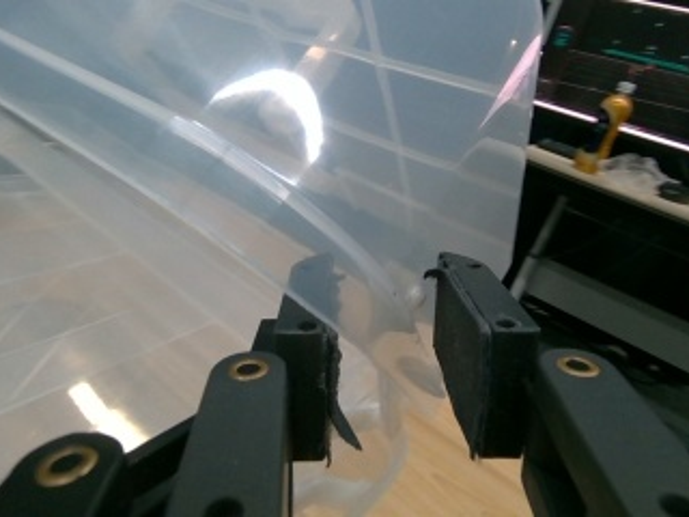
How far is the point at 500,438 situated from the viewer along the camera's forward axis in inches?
3.07

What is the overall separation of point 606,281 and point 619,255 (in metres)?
0.104

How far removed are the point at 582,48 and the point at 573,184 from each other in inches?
24.27

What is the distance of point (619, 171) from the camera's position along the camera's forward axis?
1.141 m

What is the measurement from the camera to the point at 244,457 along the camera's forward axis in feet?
0.174

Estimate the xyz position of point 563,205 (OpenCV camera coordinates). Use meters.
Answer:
(0.715, -0.173, 1.521)

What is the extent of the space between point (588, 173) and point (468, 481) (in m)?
1.019

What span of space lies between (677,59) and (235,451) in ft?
5.314

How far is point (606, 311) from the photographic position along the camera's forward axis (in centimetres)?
152.0

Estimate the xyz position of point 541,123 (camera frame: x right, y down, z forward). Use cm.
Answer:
(62.7, -42.9, 148.1)

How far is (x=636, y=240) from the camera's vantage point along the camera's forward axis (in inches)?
63.62

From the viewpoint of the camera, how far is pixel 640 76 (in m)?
1.313

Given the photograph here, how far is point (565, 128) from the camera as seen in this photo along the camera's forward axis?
1.447 m

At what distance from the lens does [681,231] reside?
3.044 ft

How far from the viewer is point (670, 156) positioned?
1324 mm

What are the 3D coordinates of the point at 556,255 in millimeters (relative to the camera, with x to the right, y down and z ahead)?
(765, -12, 1679)

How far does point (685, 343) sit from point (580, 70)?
89.0cm

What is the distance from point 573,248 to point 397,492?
1643mm
